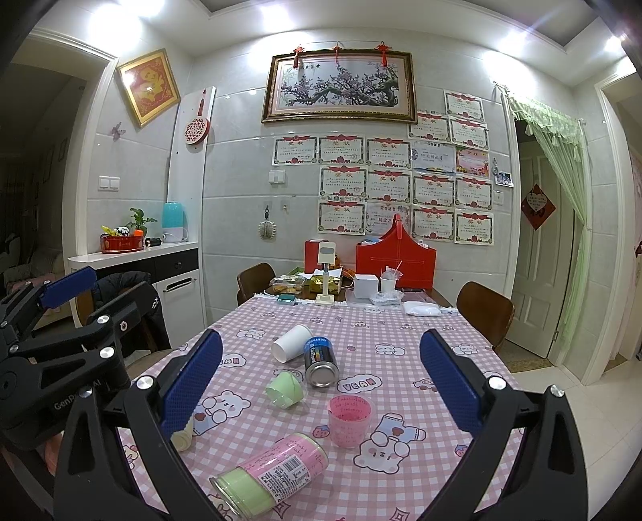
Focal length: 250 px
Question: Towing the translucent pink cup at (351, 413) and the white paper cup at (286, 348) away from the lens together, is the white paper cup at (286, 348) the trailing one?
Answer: No.

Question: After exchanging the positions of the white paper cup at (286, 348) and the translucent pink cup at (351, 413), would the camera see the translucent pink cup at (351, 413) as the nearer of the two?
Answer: No.

